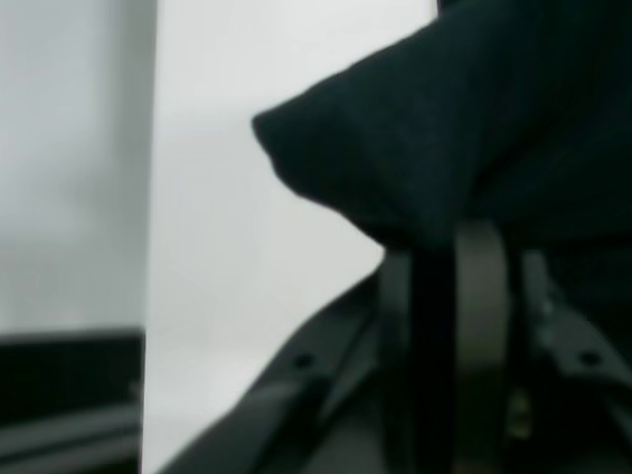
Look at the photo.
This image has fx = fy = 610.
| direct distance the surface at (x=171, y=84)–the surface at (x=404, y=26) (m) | 0.165 |
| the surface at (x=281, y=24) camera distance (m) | 0.363 |
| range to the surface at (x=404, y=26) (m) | 0.308 |
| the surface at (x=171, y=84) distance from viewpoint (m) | 0.412 |
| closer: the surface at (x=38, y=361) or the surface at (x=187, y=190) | surface at (x=187, y=190) |
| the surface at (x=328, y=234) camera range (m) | 0.327 |
